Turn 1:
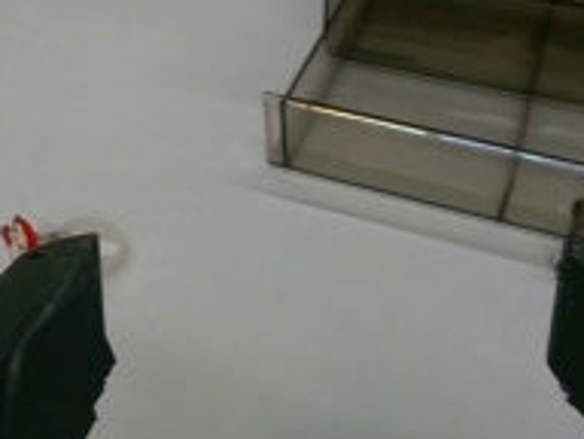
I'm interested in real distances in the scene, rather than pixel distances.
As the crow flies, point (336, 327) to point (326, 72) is 0.117 m.
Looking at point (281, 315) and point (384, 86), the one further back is point (384, 86).
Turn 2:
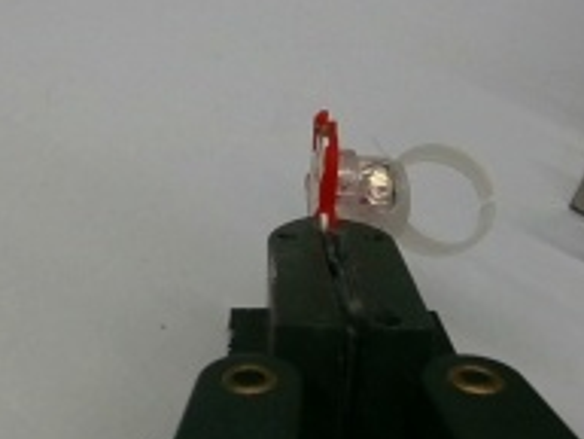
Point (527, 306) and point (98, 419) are 0.101 m apart.
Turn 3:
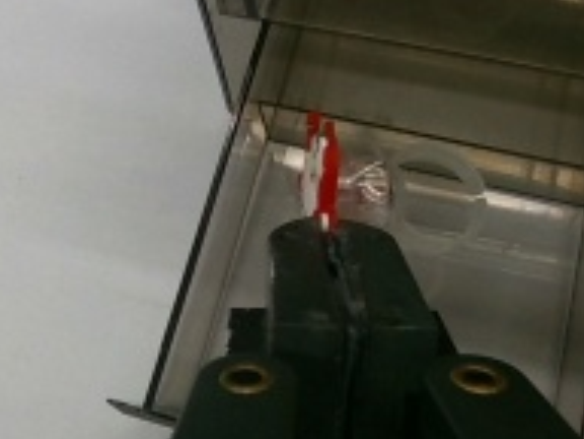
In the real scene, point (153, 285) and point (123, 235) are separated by 0.014 m, point to point.
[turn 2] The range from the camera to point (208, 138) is 0.187 m.
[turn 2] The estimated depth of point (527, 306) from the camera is 0.159 m.
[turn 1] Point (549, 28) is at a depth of 0.272 m.
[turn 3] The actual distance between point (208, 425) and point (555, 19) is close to 0.080 m.
